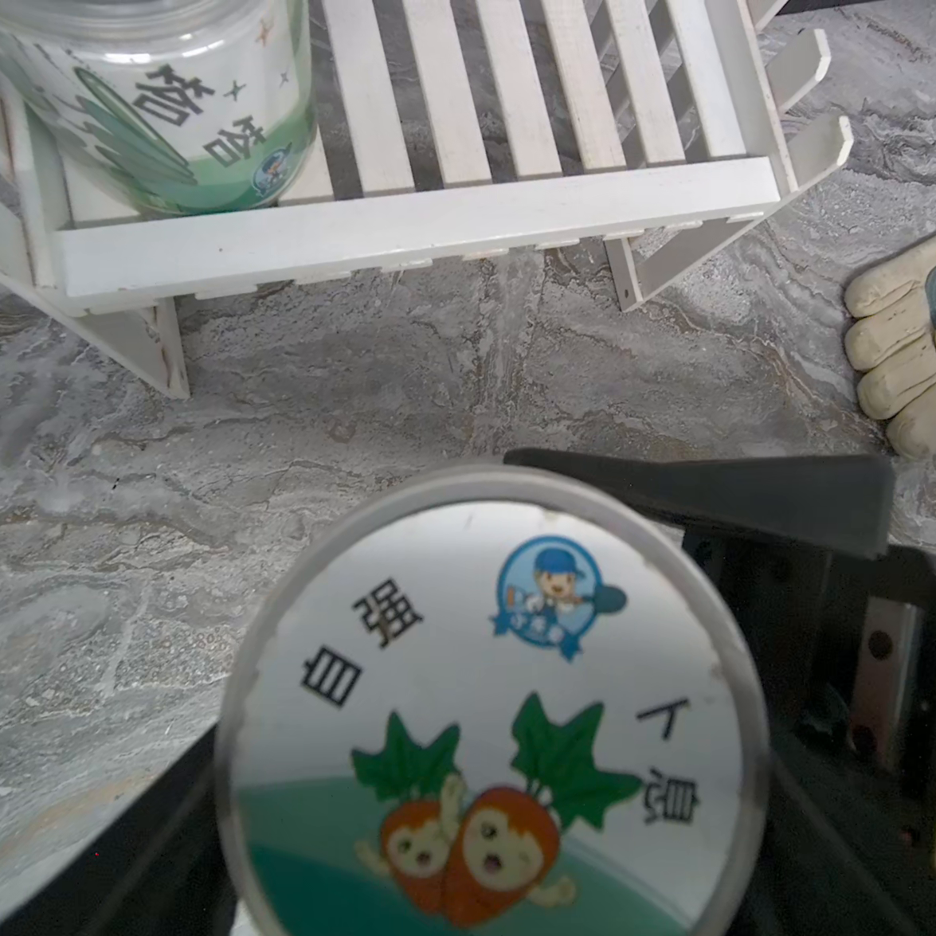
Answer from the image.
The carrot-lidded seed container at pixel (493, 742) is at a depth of 3 inches.
